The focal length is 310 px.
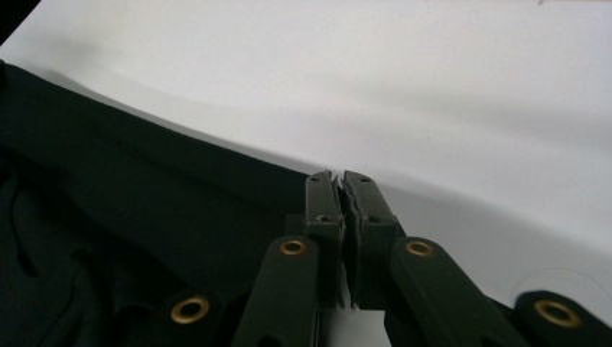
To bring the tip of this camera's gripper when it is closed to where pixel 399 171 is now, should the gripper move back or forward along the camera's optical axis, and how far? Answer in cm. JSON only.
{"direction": "forward", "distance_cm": 3.8}

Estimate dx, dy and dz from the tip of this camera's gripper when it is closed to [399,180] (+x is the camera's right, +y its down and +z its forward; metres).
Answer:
(0.035, -0.003, 0.036)

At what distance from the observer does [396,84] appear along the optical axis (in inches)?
6.81

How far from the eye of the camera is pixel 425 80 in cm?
16.7

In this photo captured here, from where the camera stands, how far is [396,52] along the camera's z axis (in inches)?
7.20

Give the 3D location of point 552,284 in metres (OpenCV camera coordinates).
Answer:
(0.088, 0.040, 0.112)

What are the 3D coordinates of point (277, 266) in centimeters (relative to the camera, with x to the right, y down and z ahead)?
(-0.6, 2.0, 6.7)

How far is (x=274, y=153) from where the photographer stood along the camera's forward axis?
7.17 inches

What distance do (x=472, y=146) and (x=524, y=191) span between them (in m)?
0.028

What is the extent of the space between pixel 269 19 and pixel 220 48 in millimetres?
45

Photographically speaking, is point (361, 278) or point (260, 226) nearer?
point (361, 278)

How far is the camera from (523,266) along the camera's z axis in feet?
0.384

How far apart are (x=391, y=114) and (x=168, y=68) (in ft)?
0.638

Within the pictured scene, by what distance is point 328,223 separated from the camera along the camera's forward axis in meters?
0.081

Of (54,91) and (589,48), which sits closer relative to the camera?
(589,48)

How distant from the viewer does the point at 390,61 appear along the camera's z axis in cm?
18.2

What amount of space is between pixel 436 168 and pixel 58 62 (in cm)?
40.9

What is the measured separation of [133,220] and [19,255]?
0.238 ft

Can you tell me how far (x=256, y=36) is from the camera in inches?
9.32

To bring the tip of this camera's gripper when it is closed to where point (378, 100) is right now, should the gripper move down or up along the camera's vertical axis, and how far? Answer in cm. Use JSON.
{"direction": "up", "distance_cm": 4.7}

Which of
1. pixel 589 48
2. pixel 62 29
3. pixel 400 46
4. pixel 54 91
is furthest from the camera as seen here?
pixel 62 29

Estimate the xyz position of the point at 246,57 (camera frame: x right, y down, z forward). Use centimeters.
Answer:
(-4.4, -8.5, 23.0)

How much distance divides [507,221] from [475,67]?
8.2 centimetres

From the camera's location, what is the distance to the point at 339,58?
0.645 ft

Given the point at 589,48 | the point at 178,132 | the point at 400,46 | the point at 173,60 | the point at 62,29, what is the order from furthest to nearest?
the point at 62,29 > the point at 173,60 > the point at 178,132 > the point at 400,46 > the point at 589,48

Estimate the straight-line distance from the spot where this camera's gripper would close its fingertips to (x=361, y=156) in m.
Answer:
0.055

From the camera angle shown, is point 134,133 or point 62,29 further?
point 62,29
